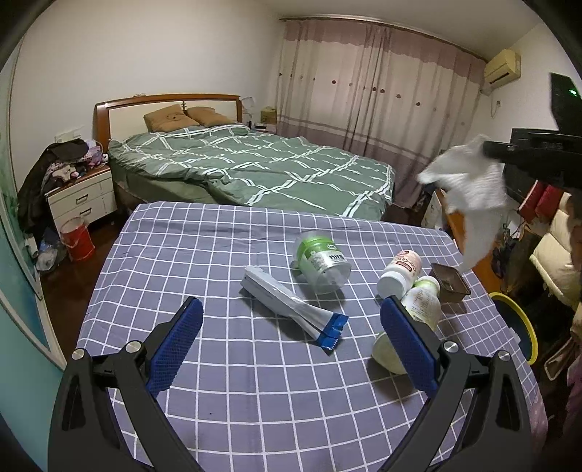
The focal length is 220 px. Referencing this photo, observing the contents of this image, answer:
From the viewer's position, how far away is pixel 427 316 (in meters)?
0.183

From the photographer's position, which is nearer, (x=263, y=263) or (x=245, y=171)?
(x=263, y=263)

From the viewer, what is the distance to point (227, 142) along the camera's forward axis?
1.735 meters

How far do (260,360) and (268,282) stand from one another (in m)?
0.081

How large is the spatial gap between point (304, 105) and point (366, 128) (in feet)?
3.109

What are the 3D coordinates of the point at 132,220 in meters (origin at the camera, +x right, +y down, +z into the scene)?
(-0.261, -0.032, 0.306)

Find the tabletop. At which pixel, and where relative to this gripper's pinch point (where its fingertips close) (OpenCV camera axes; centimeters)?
(255,381), offset (-2.9, 8.8, 3.3)

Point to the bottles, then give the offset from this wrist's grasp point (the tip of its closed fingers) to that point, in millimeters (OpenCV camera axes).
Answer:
(400, 269), offset (143, 3, 129)

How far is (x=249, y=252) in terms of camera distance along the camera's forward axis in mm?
312

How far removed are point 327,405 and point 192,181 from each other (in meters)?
1.069

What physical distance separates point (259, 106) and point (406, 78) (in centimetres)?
218.3

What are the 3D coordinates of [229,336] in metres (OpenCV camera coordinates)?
(-0.058, 0.095, 0.199)

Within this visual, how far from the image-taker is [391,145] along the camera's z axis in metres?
2.499

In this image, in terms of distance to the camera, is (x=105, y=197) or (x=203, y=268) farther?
(x=105, y=197)

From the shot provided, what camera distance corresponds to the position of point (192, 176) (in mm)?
990

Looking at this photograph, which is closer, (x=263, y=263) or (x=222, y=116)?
(x=263, y=263)

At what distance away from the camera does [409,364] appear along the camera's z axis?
0.232 ft

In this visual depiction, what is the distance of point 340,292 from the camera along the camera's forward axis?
0.273m

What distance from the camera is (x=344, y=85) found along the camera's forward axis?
2.420 metres
